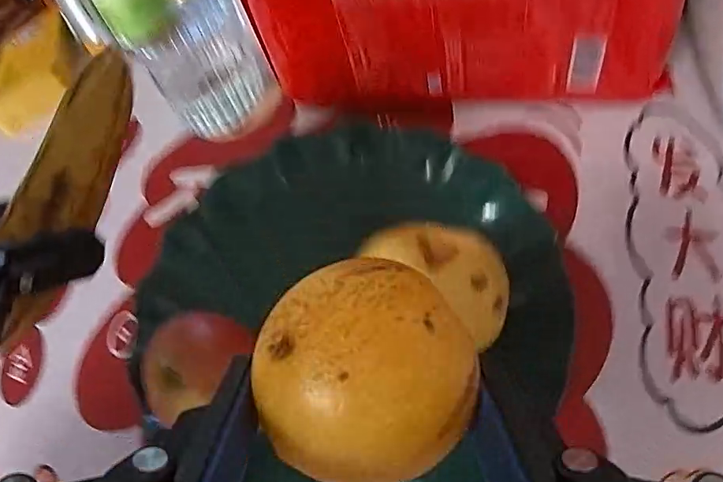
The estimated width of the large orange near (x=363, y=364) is 4.9 centimetres.
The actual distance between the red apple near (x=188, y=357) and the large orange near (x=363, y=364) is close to 13.7 centimetres.
